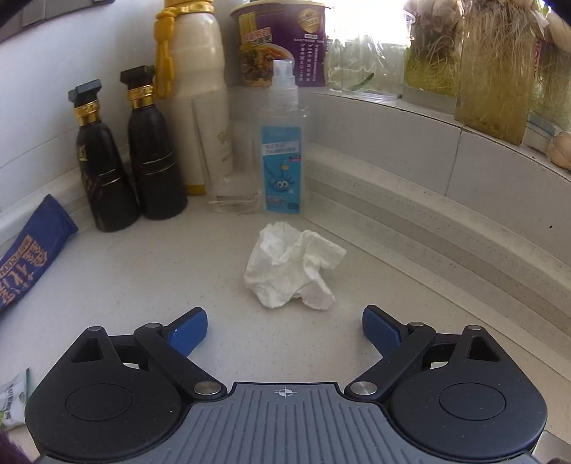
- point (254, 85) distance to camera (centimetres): 24.9
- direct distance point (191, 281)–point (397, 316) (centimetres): 13.3
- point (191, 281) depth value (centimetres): 17.0
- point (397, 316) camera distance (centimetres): 14.9
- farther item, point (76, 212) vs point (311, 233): point (76, 212)
